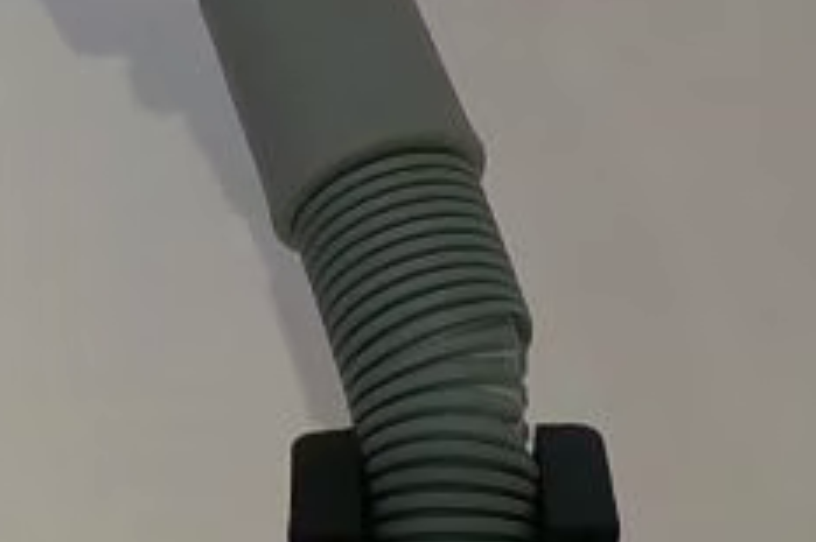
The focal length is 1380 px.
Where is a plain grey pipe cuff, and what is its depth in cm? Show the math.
Location: (313, 19)
Opposite edges: (233, 93), (420, 24)
Size in the image = sqrt((420 - 233)^2 + (93 - 24)^2) = 199 px
Physical size ≈ 3.0 cm
Depth = focal length * physical size / size in the image = 1380 * 3.0 / 199 = 20.8 cm
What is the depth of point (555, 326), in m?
0.360
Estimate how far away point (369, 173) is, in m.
0.186
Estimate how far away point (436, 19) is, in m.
0.456
